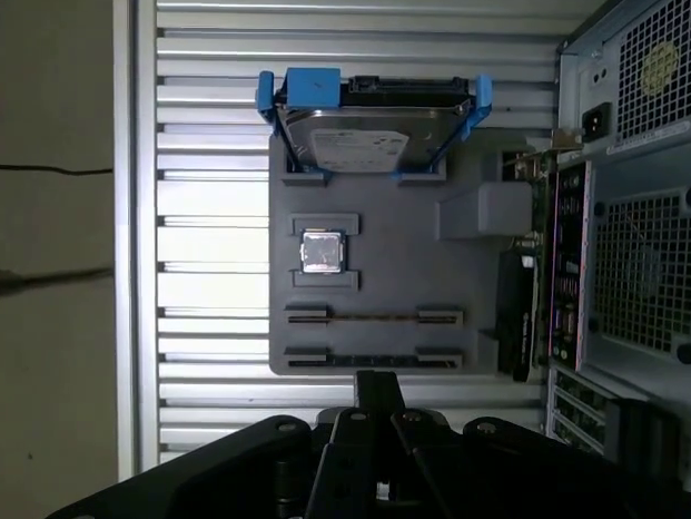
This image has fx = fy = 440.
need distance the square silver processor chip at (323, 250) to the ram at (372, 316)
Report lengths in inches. Close to 2.8 inches.
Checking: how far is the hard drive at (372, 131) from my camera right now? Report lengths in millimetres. 251 millimetres, roughly.
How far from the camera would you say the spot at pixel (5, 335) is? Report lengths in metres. 1.181 metres.
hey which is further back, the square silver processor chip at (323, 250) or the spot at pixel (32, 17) The spot at pixel (32, 17), by depth.
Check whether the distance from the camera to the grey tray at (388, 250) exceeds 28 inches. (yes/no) No.
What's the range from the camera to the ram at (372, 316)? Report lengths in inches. 14.6 inches from the camera.
